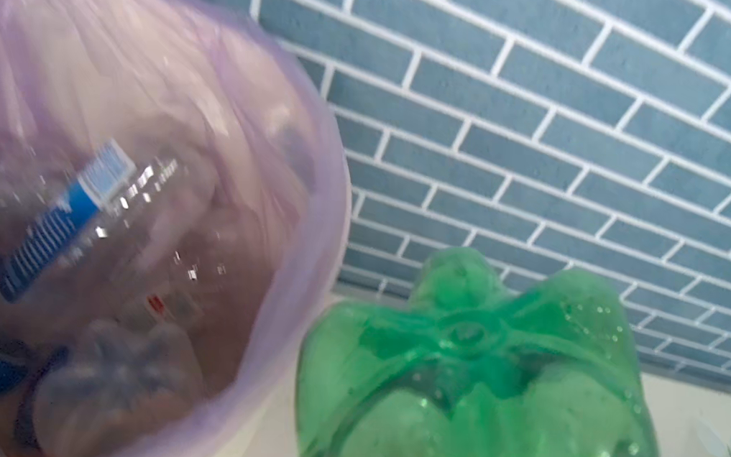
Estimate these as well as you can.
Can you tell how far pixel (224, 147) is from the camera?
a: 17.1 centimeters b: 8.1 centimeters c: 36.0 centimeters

c

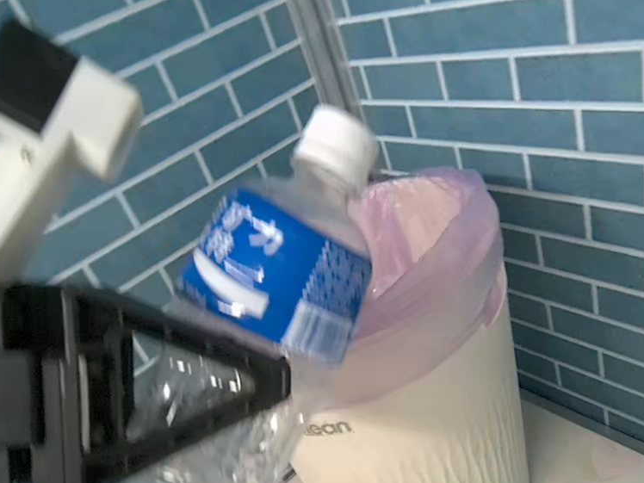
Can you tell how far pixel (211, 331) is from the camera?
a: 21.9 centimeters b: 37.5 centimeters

a

